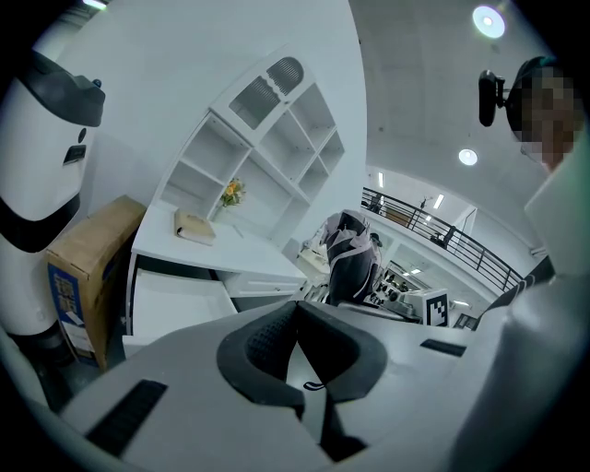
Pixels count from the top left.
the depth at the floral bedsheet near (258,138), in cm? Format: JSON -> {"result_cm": null}
